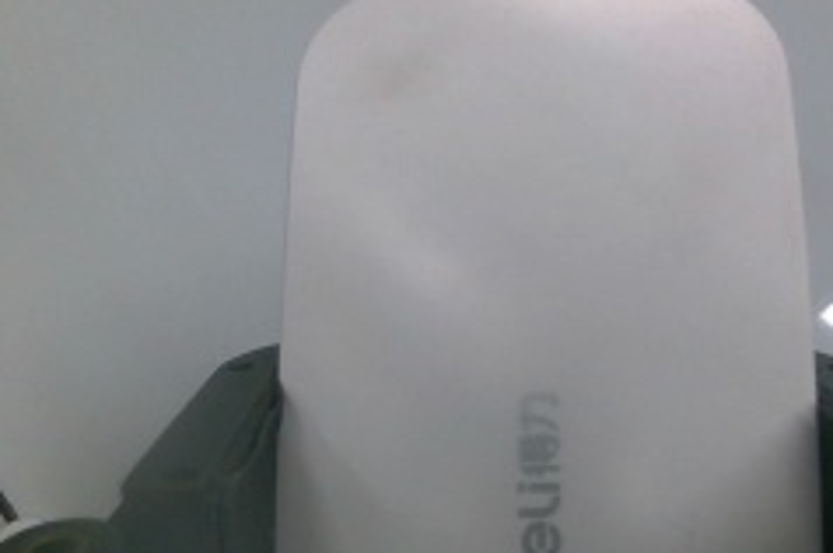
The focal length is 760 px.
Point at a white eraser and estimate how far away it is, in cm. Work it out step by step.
Location: (547, 484)
Endpoints: (281, 372), (810, 372)
Size in the image = 810 − 281 = 529 px
Physical size ≈ 5.7 cm
Depth = focal length × physical size / size in the image = 760 × 5.7 / 529 = 8.2 cm
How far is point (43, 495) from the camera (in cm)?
20.2
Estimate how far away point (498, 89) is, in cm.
8.8
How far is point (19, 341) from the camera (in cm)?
22.2
